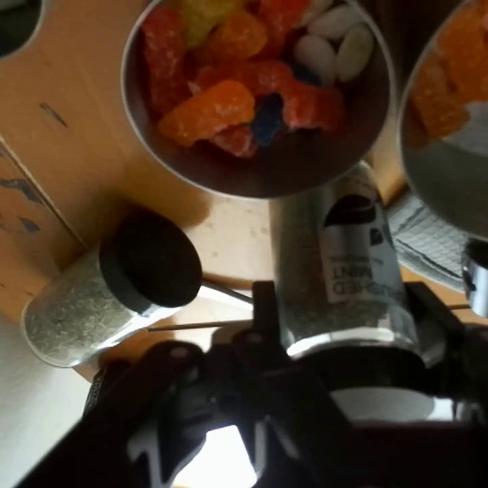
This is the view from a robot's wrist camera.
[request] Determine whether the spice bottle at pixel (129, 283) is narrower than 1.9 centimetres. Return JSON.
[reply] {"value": false}
